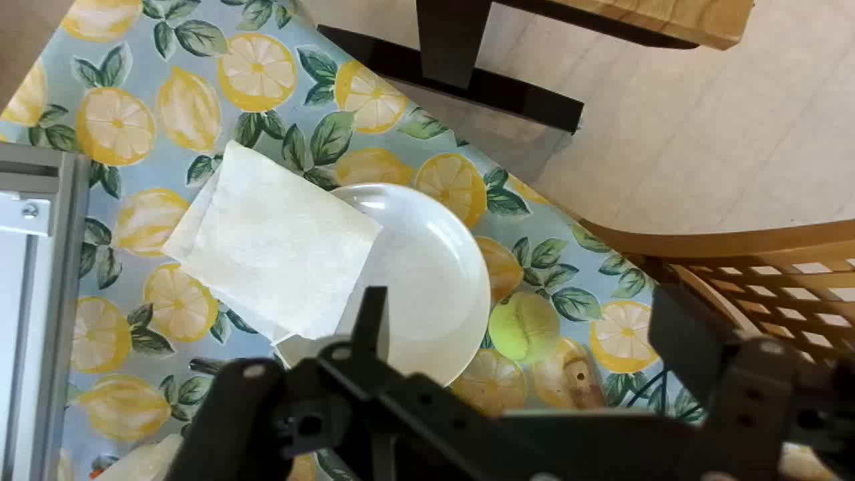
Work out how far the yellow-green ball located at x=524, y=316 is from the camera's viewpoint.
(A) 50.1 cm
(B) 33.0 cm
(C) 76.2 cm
A
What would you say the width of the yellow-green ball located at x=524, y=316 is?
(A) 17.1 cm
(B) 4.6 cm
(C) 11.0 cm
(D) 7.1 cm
D
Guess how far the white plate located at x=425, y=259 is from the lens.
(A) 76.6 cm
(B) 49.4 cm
B
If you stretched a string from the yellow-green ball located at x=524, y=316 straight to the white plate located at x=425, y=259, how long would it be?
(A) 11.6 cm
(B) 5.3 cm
A
